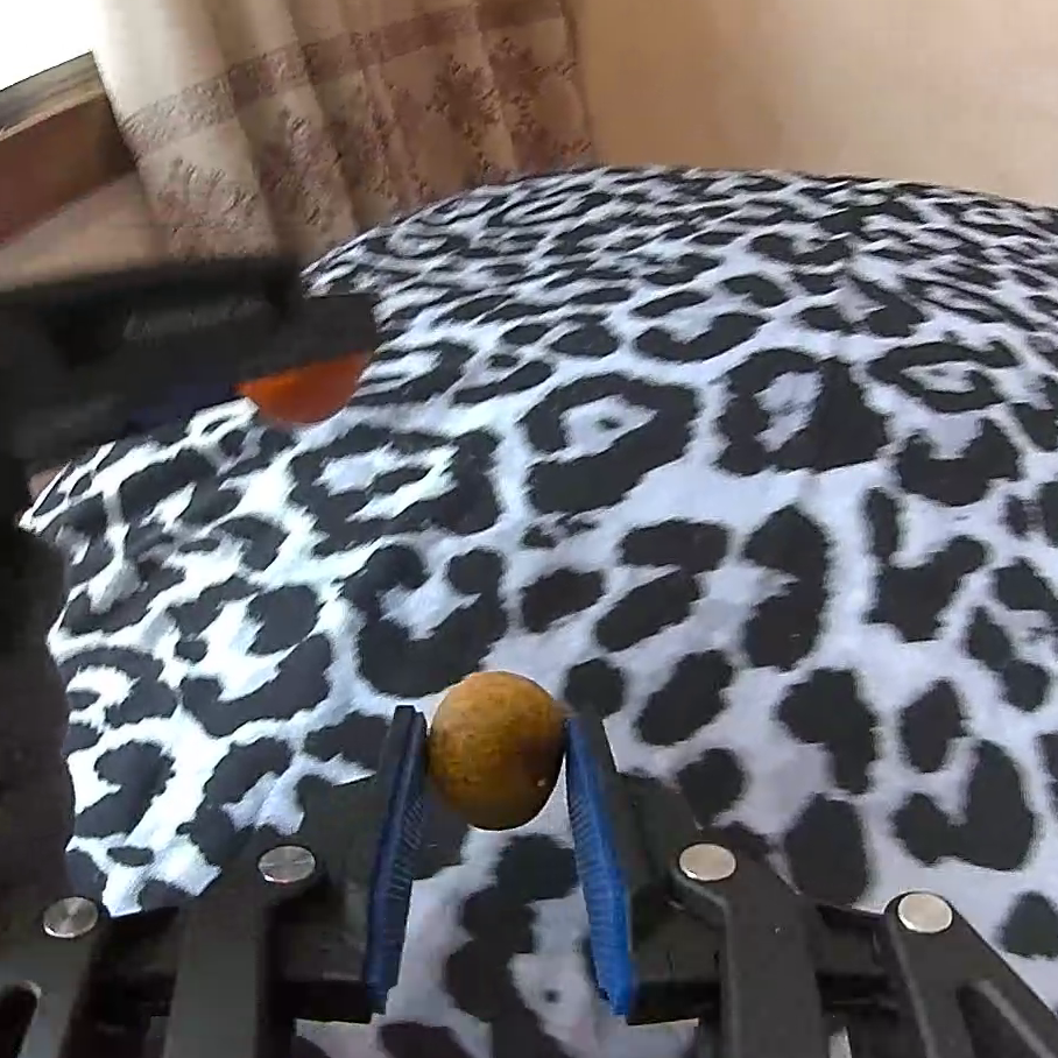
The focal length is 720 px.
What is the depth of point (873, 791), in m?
0.150
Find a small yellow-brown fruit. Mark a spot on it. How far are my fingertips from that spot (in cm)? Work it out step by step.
Where the fingertips would meet: at (495, 748), depth ≈ 12.9 cm
Small yellow-brown fruit: at (494, 741), depth ≈ 11.7 cm
Ahead = object depth - fingertip depth = 11.7 - 12.9 = -1.2 cm
Right of the fingertips ≈ 0.0 cm
Down from the fingertips ≈ -0.5 cm
Total distance = √(ahead² + right² + down²) = √((-1.2)² + 0.0² + (-0.5)²) = 1.3 cm
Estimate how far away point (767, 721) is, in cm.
17.3
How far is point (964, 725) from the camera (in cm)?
15.3
